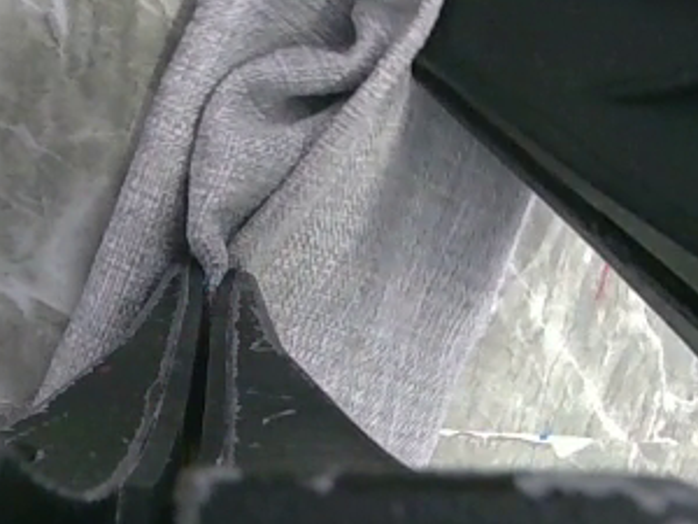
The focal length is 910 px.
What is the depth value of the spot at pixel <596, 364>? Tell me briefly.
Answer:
Estimated at 26.5 cm.
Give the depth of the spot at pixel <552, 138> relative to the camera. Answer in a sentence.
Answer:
It's 12.8 cm away.
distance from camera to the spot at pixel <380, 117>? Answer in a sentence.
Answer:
The spot at pixel <380, 117> sits about 15.3 cm away.
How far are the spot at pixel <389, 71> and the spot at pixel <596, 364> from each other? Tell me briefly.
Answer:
Estimated: 14.6 cm.
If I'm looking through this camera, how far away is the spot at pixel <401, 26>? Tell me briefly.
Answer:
Approximately 14.8 cm.
